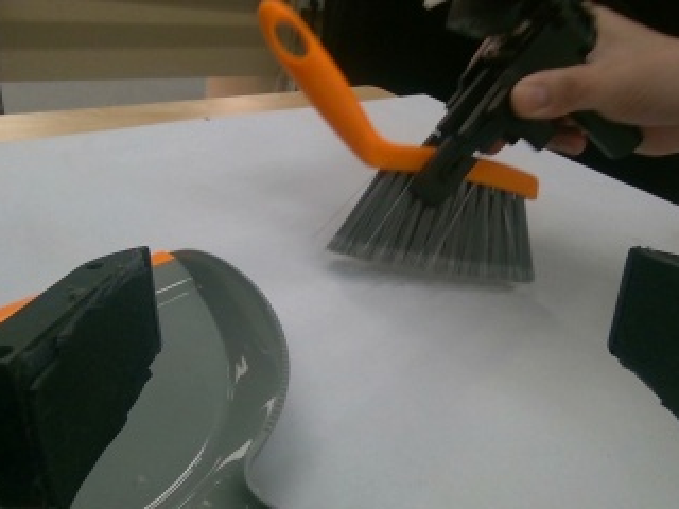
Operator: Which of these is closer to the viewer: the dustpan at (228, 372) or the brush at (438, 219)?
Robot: dustpan
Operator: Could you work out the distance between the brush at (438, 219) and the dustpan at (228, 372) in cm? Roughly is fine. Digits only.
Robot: 16
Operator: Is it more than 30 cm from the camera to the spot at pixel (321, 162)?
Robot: Yes
